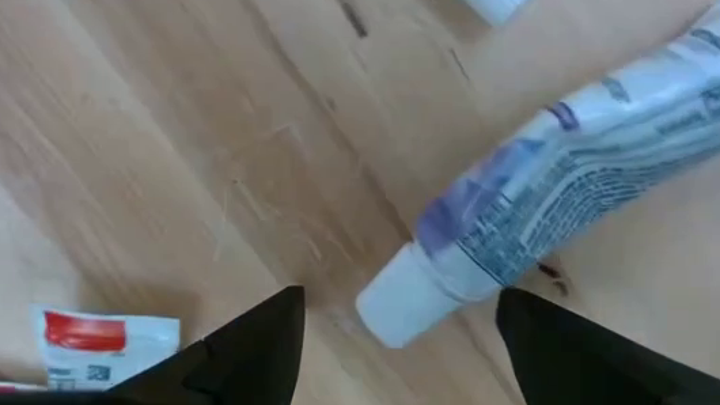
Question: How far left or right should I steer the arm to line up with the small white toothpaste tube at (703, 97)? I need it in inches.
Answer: right 1.8

